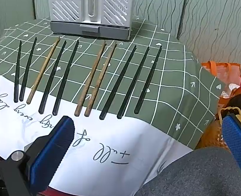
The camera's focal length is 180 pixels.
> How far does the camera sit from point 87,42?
Approximately 46.2 cm
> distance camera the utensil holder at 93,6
Approximately 43.0 cm
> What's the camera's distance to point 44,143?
Approximately 8.5 cm
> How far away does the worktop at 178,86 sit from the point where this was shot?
Approximately 35.4 cm
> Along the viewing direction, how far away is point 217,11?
Approximately 66.0 cm
